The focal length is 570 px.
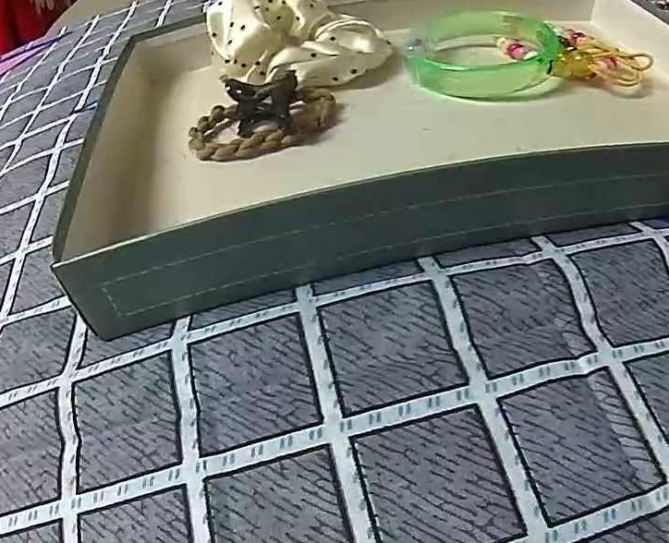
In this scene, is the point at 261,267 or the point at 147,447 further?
the point at 261,267

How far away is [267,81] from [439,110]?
80 millimetres

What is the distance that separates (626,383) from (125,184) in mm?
204

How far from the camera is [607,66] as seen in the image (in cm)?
26.2

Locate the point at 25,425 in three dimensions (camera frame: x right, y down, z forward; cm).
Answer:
(-10.1, 4.2, 15.9)

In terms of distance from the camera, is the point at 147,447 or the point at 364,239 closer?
the point at 147,447

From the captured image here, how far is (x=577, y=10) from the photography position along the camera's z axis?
1.095 ft

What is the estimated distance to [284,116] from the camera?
0.778 feet

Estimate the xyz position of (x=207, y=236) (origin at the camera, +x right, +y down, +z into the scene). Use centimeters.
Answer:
(-3.6, -1.1, 15.9)

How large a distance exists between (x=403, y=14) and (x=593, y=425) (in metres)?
0.281

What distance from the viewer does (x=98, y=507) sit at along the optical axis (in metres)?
0.136

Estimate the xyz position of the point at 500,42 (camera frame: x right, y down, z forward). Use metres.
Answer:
(0.084, -0.131, 0.290)

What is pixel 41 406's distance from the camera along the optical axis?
0.534 ft

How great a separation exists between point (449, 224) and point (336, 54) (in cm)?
13.5

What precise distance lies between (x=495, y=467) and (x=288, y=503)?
52 mm

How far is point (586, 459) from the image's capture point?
4.94 inches

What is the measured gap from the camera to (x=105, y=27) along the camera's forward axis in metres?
0.475

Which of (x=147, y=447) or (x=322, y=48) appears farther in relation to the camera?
(x=322, y=48)

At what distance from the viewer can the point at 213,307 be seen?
0.177 meters

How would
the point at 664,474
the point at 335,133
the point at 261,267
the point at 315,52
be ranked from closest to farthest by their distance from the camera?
1. the point at 664,474
2. the point at 261,267
3. the point at 335,133
4. the point at 315,52

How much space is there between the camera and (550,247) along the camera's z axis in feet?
0.583

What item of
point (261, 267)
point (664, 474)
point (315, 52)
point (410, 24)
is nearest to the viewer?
point (664, 474)

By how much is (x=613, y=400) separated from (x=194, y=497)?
114 millimetres
